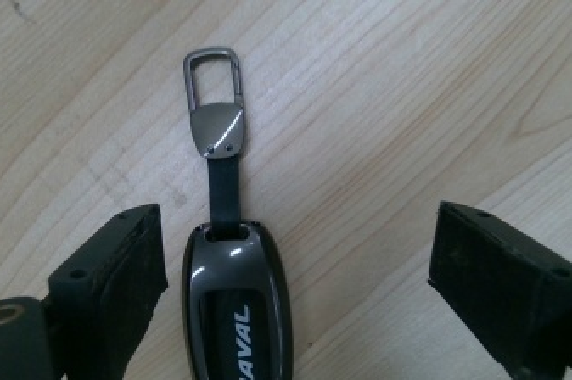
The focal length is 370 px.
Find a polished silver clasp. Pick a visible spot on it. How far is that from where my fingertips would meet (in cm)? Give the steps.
Where the fingertips would meet: pixel (291, 228), depth ≈ 11.4 cm
Polished silver clasp: pixel (216, 117), depth ≈ 13.8 cm
Forward = object depth − fingertip depth = 13.8 − 11.4 = 2.4 cm
Right of the fingertips ≈ -2.6 cm
Down from the fingertips ≈ -4.0 cm
Straight-line distance = √(forward² + right² + down²) = √(2.4² + (-2.6)² + (-4.0)²) = 5.3 cm
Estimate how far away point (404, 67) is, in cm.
14.0
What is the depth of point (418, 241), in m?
0.15
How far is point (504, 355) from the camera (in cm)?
7.5
